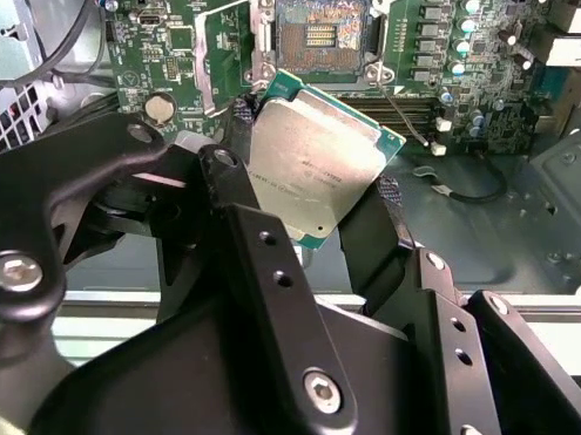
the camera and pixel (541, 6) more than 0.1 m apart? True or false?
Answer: True
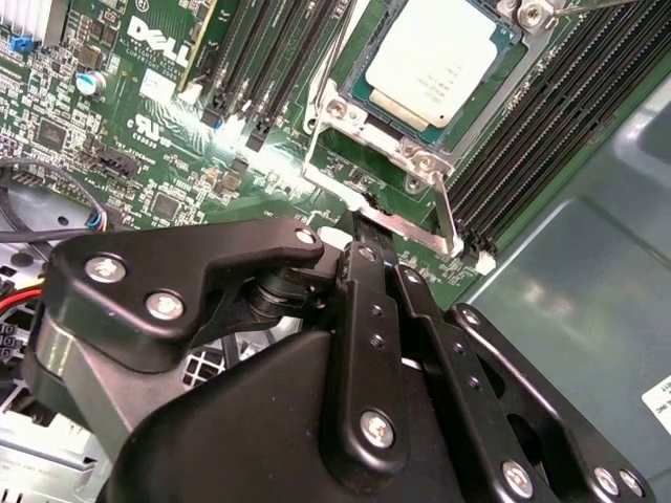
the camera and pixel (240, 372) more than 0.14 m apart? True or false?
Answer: False
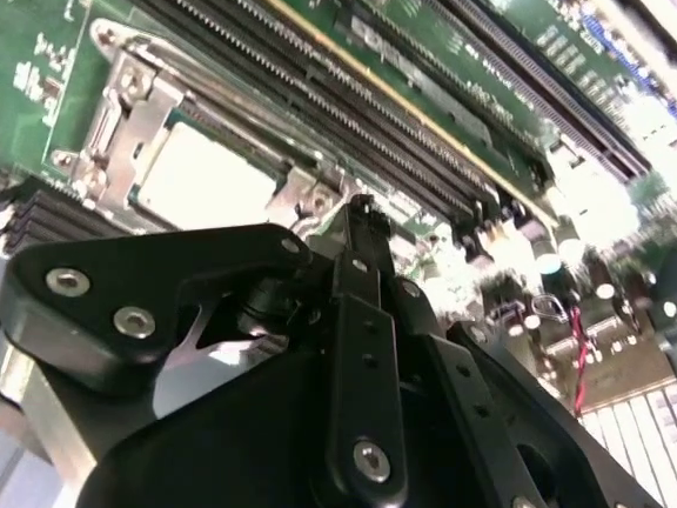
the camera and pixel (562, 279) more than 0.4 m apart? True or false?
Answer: False
